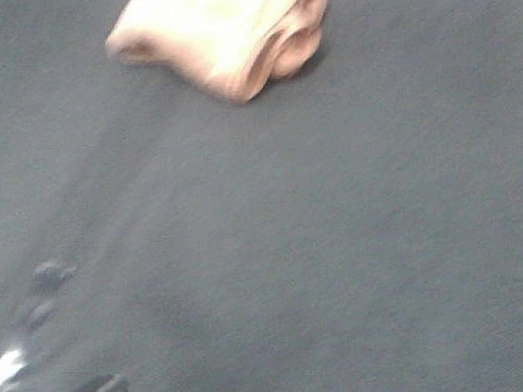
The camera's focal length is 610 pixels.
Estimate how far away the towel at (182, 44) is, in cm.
53.5
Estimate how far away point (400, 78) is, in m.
0.490
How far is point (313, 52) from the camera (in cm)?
51.3
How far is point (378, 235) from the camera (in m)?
0.411
